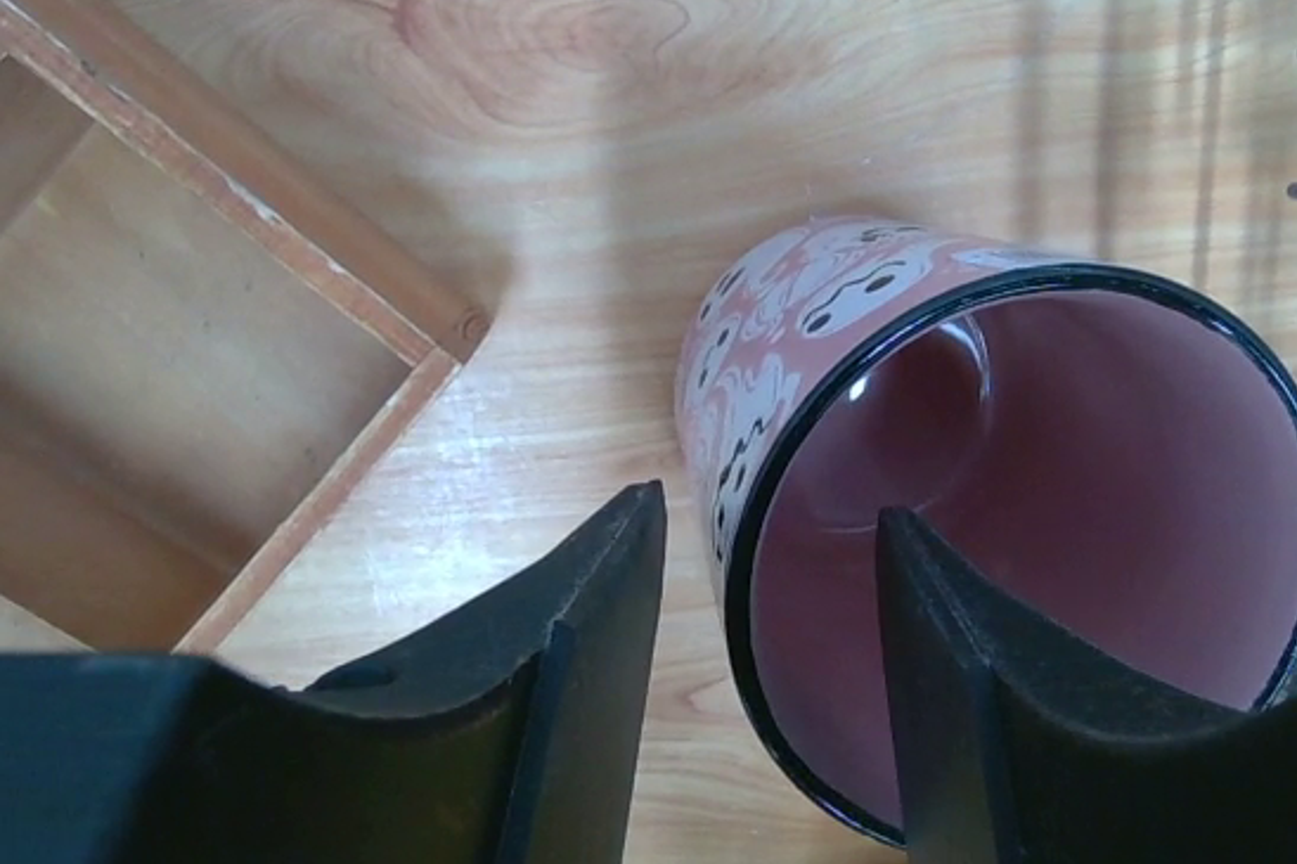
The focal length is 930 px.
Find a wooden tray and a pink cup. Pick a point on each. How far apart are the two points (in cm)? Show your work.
Wooden tray: at (218, 342), depth ≈ 20.6 cm
Pink cup: at (1092, 427), depth ≈ 18.3 cm
Gap across the image ≈ 18.9 cm
Depth gap = 20.6 - 18.3 = 2.3 cm
Straight-line distance = sqrt(gap across the image^2 + depth gap^2) = sqrt(18.9^2 + 2.3^2) = 19.0 cm
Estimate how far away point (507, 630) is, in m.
0.087
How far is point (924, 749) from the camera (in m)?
0.095
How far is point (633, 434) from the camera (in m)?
0.231
